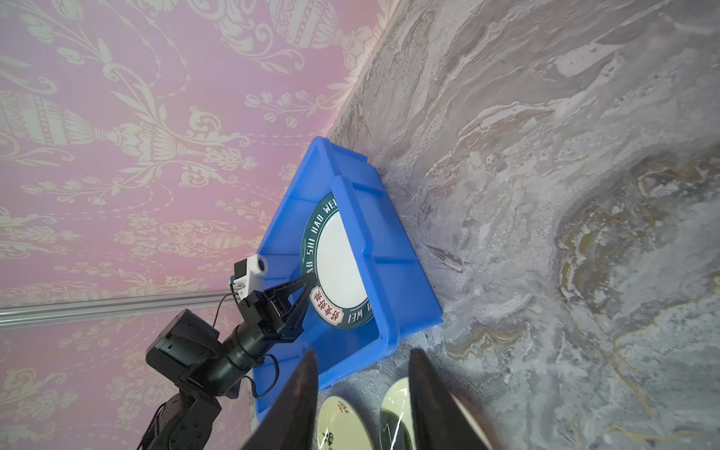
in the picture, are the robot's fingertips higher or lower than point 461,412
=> higher
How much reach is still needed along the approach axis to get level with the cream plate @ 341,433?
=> approximately 5.7 inches
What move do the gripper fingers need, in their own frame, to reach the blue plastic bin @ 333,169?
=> left: 1.1 inches; up: 0.3 inches; forward: 8.5 inches
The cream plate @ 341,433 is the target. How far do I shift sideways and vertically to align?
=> left: 1.1 inches; down: 14.2 inches
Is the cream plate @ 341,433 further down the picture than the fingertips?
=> yes
